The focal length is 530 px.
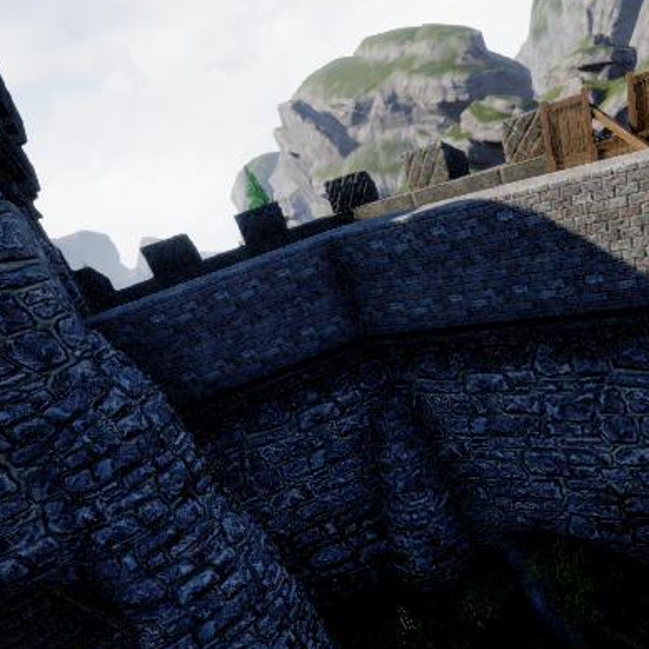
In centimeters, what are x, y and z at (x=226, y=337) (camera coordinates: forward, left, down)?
(1327, 227, 41)

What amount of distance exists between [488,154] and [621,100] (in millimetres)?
15206

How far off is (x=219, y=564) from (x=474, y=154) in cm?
6362

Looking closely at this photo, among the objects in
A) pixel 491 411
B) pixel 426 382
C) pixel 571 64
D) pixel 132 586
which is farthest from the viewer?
pixel 571 64

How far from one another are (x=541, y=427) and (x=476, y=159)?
197ft

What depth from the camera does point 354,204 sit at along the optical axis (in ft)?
56.6

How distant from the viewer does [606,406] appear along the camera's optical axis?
1113 centimetres

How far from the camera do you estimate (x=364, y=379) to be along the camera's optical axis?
14476 millimetres

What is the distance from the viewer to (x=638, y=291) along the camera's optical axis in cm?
945

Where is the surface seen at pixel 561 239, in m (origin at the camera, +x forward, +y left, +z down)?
(9.96, -4.51, -1.58)

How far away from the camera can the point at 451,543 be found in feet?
47.1

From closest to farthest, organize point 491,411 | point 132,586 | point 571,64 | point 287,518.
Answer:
point 132,586
point 491,411
point 287,518
point 571,64

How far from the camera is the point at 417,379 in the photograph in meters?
13.9

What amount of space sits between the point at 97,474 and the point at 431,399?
798 cm

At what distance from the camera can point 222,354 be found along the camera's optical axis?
1335cm

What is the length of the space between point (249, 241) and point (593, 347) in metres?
10.5

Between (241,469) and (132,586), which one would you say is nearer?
(132,586)

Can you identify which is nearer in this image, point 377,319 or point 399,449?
point 377,319

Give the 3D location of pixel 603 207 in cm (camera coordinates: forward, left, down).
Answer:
(933, -498, -205)

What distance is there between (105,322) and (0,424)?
10.5 ft

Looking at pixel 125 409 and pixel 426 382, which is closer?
pixel 125 409

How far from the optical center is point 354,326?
13.6 metres

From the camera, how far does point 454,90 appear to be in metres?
84.3
